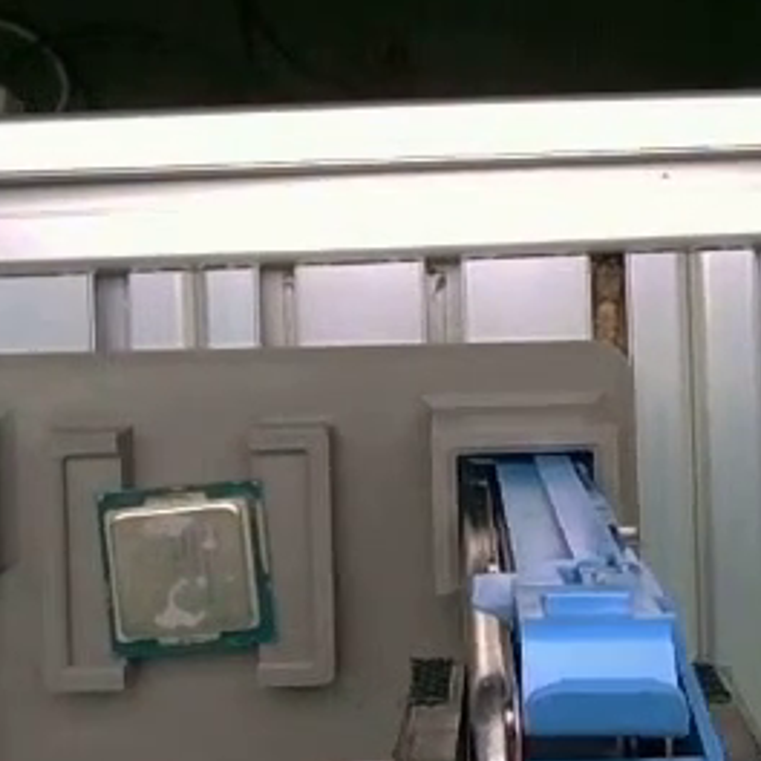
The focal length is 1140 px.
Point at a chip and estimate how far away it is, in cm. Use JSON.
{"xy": [180, 569], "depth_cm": 25.3}
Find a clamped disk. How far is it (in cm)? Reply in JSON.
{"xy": [603, 699], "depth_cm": 11.8}
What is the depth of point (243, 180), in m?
0.274
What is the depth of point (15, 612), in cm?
26.4
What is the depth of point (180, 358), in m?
0.266
